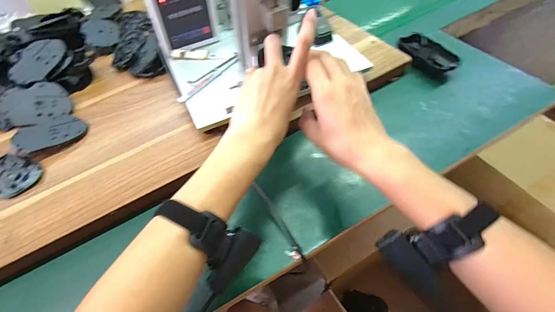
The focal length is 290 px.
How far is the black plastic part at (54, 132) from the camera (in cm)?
48.5
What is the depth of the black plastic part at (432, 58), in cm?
54.6
